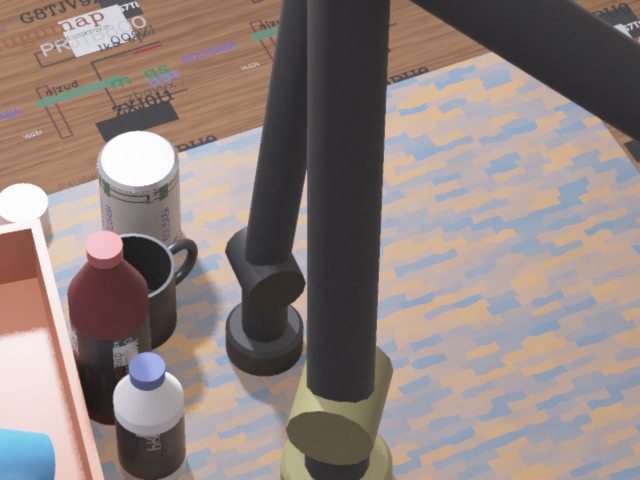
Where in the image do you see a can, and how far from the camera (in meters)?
[140,186], 2.018 meters

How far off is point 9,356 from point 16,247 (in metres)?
0.100

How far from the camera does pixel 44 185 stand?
298.7 centimetres

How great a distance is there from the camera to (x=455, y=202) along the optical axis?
2160 mm

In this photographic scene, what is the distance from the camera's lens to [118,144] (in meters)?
2.049

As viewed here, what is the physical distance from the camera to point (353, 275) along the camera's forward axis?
1689mm

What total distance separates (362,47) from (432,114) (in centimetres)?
73.4

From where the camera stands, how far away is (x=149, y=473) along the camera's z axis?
192.2 centimetres

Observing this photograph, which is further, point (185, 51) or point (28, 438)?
point (185, 51)

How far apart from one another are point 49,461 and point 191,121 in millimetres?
1223

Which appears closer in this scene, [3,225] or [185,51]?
[3,225]

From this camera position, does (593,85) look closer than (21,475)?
Yes

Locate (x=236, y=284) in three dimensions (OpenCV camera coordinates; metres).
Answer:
(-0.078, 0.041, 2.089)

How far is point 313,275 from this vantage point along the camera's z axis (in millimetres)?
1705

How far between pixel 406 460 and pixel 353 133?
484mm

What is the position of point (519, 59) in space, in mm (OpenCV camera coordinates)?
(131, -118, 1471)

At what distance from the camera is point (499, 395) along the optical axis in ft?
6.611

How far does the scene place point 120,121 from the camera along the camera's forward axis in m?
3.064
